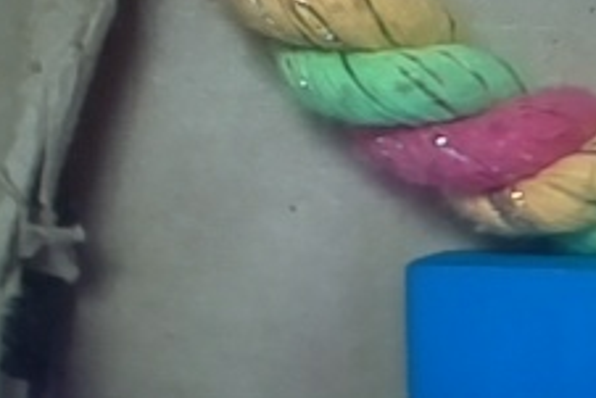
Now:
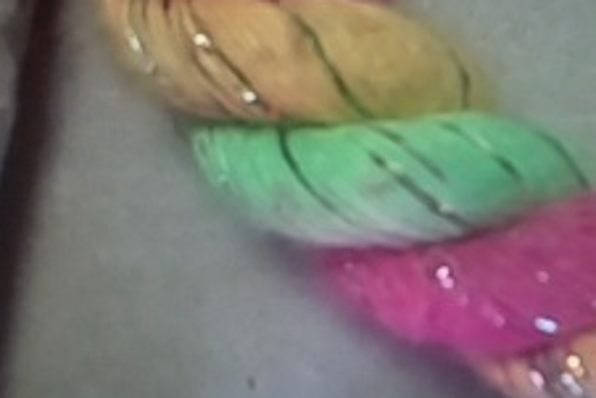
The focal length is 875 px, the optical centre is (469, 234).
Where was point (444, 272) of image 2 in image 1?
[441, 141]
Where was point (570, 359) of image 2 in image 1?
[515, 194]
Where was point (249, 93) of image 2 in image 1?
[327, 31]
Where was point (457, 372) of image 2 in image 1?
[441, 216]
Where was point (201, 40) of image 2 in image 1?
out of view
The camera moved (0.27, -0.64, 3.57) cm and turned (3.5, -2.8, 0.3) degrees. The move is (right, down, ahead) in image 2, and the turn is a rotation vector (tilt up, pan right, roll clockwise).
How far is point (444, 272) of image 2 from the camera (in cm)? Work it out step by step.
In image 1: (441, 141)
Lens distortion: small
With the camera's turn undone = (441, 141) rotated by (-3.5, 2.8, -0.3) degrees = (483, 195)
Shift in y = 195 - 272 = -77 px
Pixels from centre = 195 - 234 = -39 px
Depth = (focal length · move down - pixels from centre · move ahead) / shift = (875 · (-0.64) - (-39) · 3.57) / (-77) = (-560 - (-139.23)) / (-77) = -420.77 / (-77) = 5.5 cm
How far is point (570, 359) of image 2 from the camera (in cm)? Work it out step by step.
In image 1: (515, 194)
Lens distortion: small
With the camera's turn undone = (515, 194) rotated by (-3.5, 2.8, -0.3) degrees = (558, 247)
Shift in y = 247 - 359 = -112 px
Pixels from centre = 247 - 234 = 13 px
Depth = (focal length · move down - pixels from centre · move ahead) / shift = (875 · (-0.64) - 13 · 3.57) / (-112) = (-560 - 46.41) / (-112) = -606.41 / (-112) = 5.4 cm
